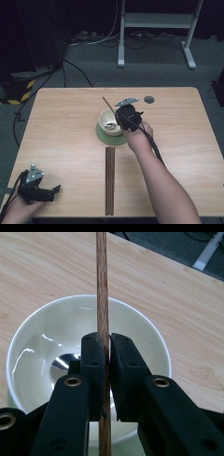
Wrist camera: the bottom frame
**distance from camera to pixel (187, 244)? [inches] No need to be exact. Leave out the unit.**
60

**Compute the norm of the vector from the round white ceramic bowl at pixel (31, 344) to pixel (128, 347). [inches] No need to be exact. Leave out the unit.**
4

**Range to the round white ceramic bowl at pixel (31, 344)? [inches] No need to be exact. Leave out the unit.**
7

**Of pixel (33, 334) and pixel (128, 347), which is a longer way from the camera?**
pixel (33, 334)

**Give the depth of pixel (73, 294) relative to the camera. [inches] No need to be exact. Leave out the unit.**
11

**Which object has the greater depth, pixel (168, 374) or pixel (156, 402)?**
pixel (168, 374)

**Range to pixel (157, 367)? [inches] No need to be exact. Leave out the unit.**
7

